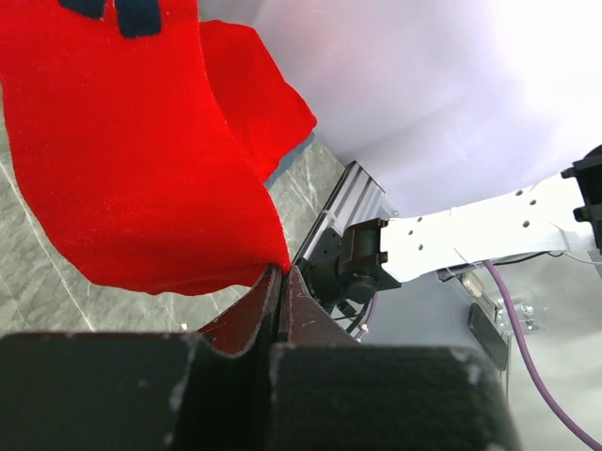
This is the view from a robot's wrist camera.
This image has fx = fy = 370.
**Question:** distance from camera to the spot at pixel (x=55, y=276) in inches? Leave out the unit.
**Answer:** 13.6

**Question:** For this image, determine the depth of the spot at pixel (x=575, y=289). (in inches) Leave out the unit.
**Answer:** 32.0

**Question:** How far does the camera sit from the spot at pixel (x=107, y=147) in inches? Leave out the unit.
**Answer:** 5.2

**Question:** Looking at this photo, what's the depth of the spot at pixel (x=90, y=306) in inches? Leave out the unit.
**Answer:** 14.0

